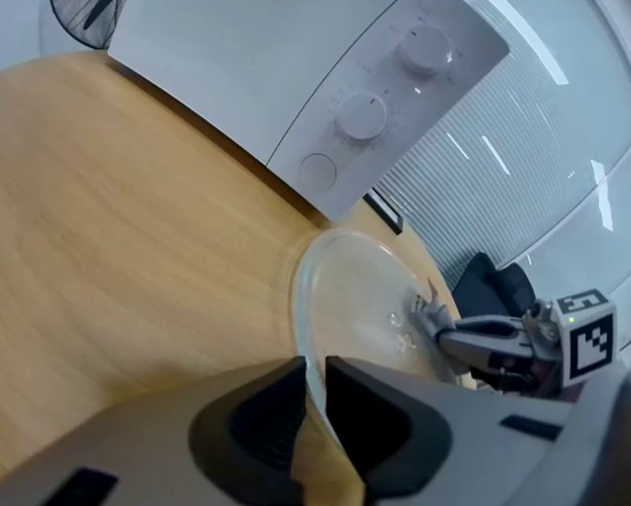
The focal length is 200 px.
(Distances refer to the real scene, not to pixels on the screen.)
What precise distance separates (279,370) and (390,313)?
0.142m

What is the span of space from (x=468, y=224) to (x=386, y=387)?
1042 mm

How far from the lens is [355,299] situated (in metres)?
0.170

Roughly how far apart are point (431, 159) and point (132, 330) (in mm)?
975

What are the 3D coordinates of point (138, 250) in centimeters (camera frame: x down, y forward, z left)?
(-0.2, 8.9, 9.8)

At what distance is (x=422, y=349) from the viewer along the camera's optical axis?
199 mm

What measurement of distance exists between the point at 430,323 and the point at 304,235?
0.584ft

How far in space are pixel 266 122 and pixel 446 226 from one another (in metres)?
0.949

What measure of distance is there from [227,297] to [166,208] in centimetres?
7.4

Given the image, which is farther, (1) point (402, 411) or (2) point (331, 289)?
(2) point (331, 289)

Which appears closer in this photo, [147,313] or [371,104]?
[147,313]

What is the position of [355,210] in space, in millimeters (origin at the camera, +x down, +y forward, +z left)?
(-78, 357, -72)

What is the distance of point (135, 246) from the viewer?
89 mm

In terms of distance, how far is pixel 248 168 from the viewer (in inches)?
8.18

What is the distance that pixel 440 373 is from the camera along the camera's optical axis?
19.2cm

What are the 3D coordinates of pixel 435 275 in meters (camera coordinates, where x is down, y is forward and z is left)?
(0.056, 0.468, -0.306)

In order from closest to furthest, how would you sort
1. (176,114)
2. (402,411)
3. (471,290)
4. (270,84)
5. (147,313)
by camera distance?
(402,411)
(147,313)
(270,84)
(176,114)
(471,290)

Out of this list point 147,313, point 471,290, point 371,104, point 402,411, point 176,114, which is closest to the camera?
point 402,411

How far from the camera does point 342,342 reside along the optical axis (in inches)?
5.45

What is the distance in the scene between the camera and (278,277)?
5.68 inches

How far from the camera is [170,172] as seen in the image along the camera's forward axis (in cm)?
13.4

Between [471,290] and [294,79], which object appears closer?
[294,79]

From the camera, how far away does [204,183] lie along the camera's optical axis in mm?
153
